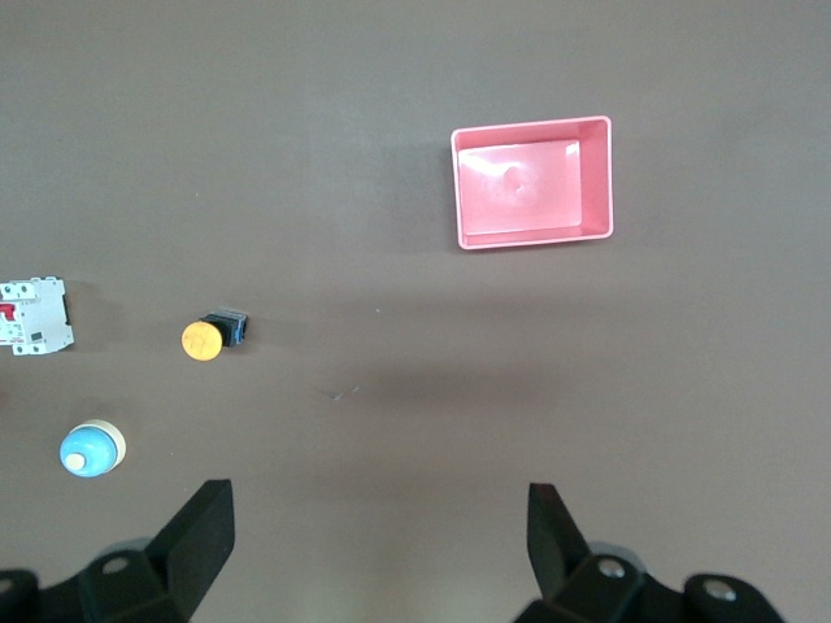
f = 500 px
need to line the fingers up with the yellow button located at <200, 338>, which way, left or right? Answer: Left, that's it.
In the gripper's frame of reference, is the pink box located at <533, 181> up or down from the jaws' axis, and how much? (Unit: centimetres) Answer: Shift 15.5 centimetres up.
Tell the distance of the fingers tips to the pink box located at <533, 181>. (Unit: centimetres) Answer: That's about 43.0 centimetres.
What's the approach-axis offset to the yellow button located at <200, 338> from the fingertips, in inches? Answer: I'd say 12.9 inches.
